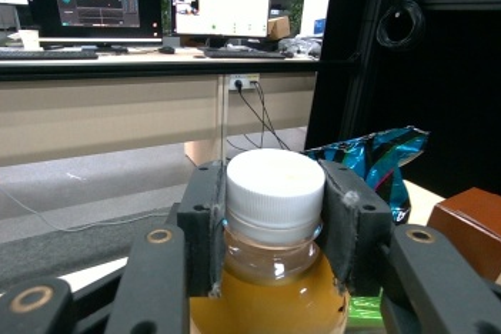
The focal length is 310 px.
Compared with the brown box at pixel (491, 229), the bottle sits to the left in the photo.
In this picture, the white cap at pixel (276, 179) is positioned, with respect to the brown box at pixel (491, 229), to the left.
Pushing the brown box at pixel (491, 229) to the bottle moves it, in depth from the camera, closer
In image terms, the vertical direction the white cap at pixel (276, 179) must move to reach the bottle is down.
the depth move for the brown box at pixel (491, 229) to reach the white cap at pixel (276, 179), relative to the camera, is closer
